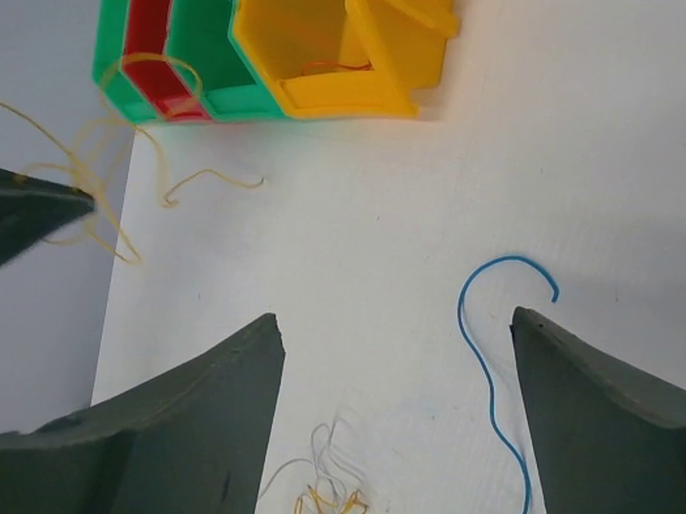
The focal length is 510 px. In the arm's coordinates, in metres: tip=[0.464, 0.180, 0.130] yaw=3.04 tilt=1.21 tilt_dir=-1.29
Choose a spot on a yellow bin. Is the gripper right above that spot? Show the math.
Yellow bin: at (327, 5)
Spot straight below the gripper: (580, 330)
Gap right in the picture ~ -0.146 m
Gap up in the picture ~ 0.221 m
Picture right, in the arm's axes = (cos(yaw), sin(yaw)) = (cos(3.04), sin(3.04)) = (-0.995, 0.101)
Picture up, in the arm's axes = (-sin(yaw), cos(yaw)) = (-0.101, -0.995)
Move = gap right * picture right + gap up * picture up = -0.146 * (-0.995, 0.101) + 0.221 * (-0.101, -0.995) = (0.123, -0.235) m
Goal = tip + move = (0.464, 0.180) + (0.123, -0.235) = (0.587, -0.055) m
Distance to move = sqrt(0.123**2 + (-0.235)**2) = 0.265 m
Lined up (within 0.02 m)? 0.265 >= 0.02, so no
